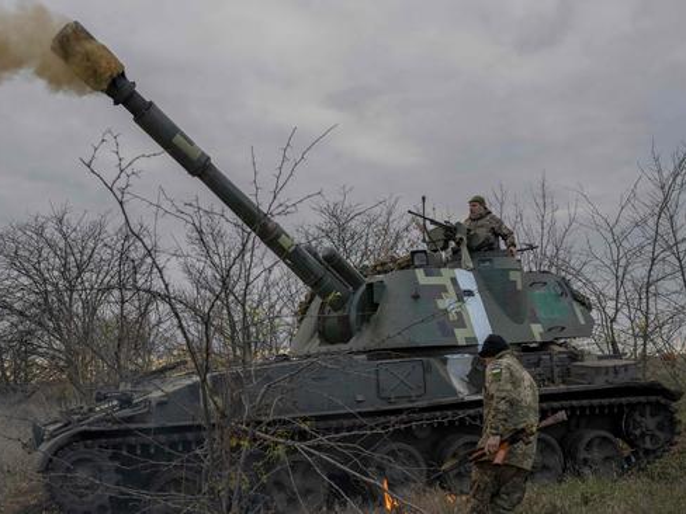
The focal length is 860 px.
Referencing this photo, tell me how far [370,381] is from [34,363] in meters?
18.3

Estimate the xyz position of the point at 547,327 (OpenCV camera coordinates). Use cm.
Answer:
(257, 89, 1082)

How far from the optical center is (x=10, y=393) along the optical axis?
27204mm

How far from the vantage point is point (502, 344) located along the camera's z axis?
6899 mm

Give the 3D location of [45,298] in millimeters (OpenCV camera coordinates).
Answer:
(-6553, 915, 18807)

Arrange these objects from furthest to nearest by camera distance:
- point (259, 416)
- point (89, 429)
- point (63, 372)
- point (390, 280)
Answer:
point (63, 372) > point (390, 280) > point (89, 429) > point (259, 416)

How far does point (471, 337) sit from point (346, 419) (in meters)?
1.89

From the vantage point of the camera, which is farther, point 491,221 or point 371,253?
point 371,253

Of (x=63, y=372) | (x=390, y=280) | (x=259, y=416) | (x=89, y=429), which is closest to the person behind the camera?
(x=259, y=416)

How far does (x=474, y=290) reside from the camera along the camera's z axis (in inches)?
421

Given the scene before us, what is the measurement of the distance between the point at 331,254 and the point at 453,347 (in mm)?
1818

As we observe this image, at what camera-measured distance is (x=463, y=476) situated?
10011 mm

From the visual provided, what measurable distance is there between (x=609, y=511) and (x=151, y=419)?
180 inches

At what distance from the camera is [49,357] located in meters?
20.4

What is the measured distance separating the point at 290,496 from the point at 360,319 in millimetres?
2220

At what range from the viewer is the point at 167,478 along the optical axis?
365 inches

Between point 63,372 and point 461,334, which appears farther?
point 63,372

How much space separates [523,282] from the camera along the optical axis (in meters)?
10.9

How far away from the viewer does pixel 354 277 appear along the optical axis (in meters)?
10.5

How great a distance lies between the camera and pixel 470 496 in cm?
687

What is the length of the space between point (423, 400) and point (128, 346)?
5.35 m

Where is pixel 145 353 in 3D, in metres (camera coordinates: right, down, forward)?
(-3.41, 1.66, 14.78)
